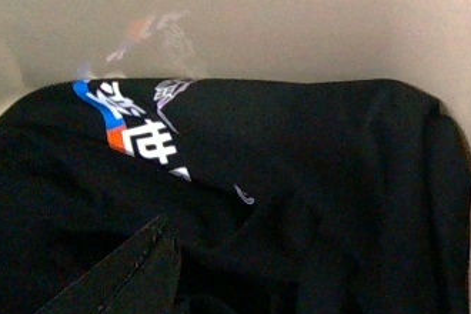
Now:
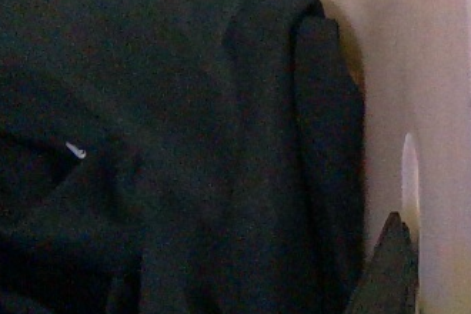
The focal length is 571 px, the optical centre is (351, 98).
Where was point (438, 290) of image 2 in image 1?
on the gripper
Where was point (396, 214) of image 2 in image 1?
on the gripper
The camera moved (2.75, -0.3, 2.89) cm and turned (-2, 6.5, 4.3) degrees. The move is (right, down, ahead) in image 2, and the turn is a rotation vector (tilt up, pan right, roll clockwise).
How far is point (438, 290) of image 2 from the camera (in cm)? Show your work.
Same point in image 1: it moves with the camera, so can't triangulate
Estimated depth ≈ 7.8 cm
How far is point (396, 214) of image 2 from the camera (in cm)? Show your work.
Same point in image 1: it moves with the camera, so can't triangulate
Estimated depth ≈ 9.5 cm
